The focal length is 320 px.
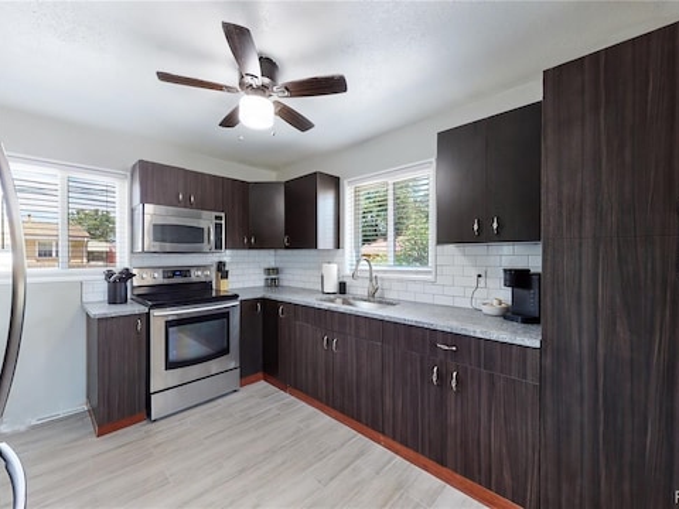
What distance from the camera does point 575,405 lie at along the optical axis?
1514mm

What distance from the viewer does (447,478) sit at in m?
1.98

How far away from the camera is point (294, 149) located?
3397 mm

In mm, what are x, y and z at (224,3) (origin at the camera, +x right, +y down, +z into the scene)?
(-522, -1121, 1404)

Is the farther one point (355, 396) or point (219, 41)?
point (355, 396)

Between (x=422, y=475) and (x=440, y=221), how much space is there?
1631 millimetres

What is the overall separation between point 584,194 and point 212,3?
1840mm

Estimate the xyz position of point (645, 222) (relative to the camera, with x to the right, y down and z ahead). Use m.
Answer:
(1.17, -0.12, 1.35)

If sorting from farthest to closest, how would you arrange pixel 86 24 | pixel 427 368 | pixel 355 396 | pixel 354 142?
pixel 354 142 > pixel 355 396 > pixel 427 368 > pixel 86 24

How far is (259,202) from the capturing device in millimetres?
3612

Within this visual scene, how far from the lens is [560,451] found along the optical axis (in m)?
1.56

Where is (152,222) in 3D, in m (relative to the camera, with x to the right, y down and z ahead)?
(-1.69, -0.28, 2.76)

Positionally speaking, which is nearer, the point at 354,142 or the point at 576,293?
the point at 576,293

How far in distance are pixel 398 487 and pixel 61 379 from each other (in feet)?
9.04

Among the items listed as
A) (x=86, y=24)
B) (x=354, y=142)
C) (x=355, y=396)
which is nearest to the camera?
(x=86, y=24)

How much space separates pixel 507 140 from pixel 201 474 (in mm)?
2730

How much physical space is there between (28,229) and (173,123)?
4.75ft

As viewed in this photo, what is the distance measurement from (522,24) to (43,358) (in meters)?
3.93

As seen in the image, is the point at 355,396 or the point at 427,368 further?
the point at 355,396

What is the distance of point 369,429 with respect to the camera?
239cm

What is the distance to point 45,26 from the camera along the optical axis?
147 centimetres

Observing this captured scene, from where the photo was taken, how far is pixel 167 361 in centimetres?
253

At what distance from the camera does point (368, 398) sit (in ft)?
7.85
